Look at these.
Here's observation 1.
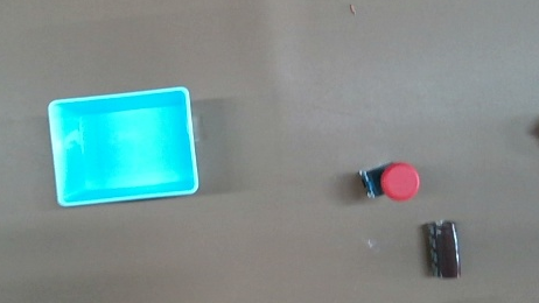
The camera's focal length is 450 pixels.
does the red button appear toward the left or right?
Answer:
Right
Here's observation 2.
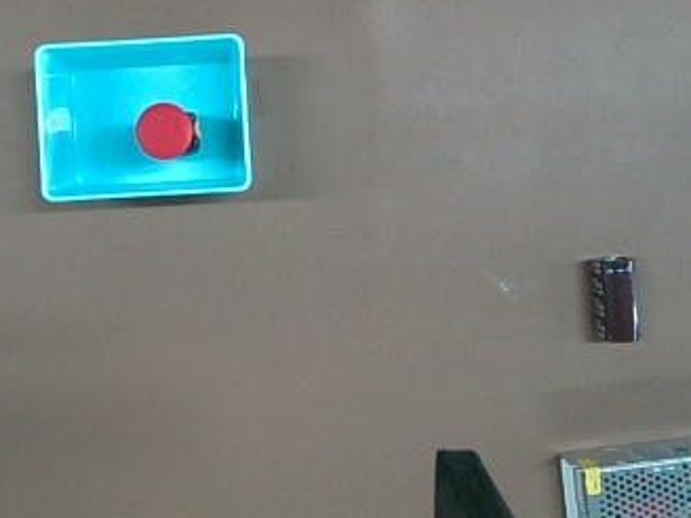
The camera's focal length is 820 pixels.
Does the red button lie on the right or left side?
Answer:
Left
